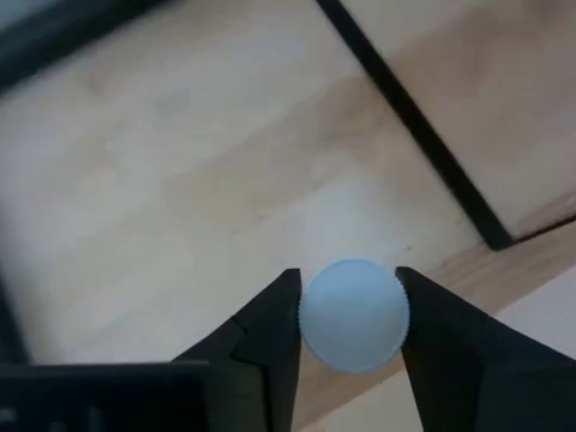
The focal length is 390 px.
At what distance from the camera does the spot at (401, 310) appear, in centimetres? 8.6 centimetres.
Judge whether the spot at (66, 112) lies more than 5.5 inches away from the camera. Yes.
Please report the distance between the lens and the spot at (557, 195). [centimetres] 16.7 centimetres.
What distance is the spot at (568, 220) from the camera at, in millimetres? 164 millimetres.
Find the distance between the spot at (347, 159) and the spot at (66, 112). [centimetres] 15.2 centimetres.
